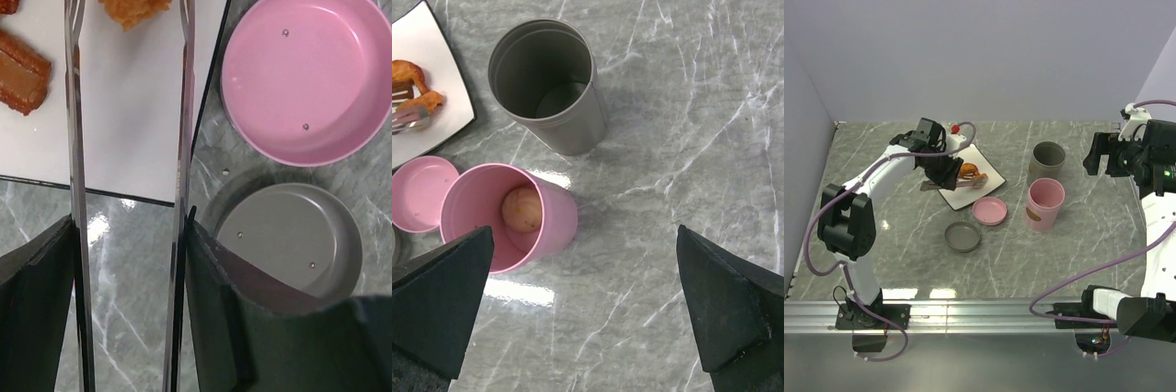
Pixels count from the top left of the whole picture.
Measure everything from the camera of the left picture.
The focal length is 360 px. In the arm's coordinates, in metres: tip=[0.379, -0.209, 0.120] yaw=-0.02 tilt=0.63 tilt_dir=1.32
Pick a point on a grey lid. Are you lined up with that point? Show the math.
Grey lid: at (289, 235)
Going straight down, the gripper lands at: (114, 174)
Offset right in the image ≈ 0.136 m
Offset up in the image ≈ -0.057 m
Image right, in the arm's axes = (cos(yaw), sin(yaw)) = (cos(-0.02), sin(-0.02)) = (1.000, -0.020)
Image up, in the arm's axes = (-sin(yaw), cos(yaw)) = (0.020, 1.000)
Move = offset right × image right + offset up × image up = 0.136 × (1.000, -0.020) + (-0.057) × (0.020, 1.000) = (0.135, -0.060) m
Target = tip + move = (0.379, -0.209) + (0.135, -0.060) = (0.514, -0.269) m
Length of the move = √(0.135² + (-0.060)²) = 0.148 m
Lined up (within 0.02 m)? 0.148 ≥ 0.02, so no
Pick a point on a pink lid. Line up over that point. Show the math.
Pink lid: at (310, 70)
Going straight down, the gripper lands at: (114, 174)
Offset right in the image ≈ 0.134 m
Offset up in the image ≈ 0.067 m
Image right, in the arm's axes = (cos(yaw), sin(yaw)) = (cos(-0.02), sin(-0.02)) = (1.000, -0.020)
Image up, in the arm's axes = (-sin(yaw), cos(yaw)) = (0.020, 1.000)
Move = offset right × image right + offset up × image up = 0.134 × (1.000, -0.020) + 0.067 × (0.020, 1.000) = (0.135, 0.064) m
Target = tip + move = (0.379, -0.209) + (0.135, 0.064) = (0.514, -0.145) m
Length of the move = √(0.135² + 0.064²) = 0.149 m
Already lined up (within 0.02 m)? 0.149 ≥ 0.02, so no
